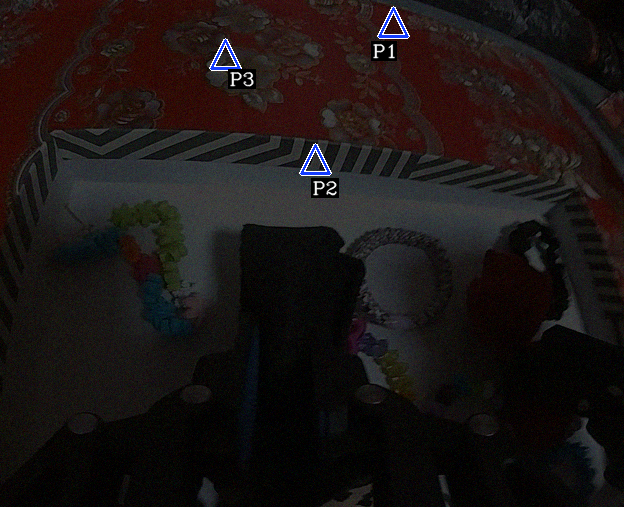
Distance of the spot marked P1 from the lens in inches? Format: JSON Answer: {"result_in": 13.5}
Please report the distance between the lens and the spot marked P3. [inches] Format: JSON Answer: {"result_in": 9.6}
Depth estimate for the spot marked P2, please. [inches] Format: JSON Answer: {"result_in": 6.8}
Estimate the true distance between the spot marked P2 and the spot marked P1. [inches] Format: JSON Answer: {"result_in": 11.2}
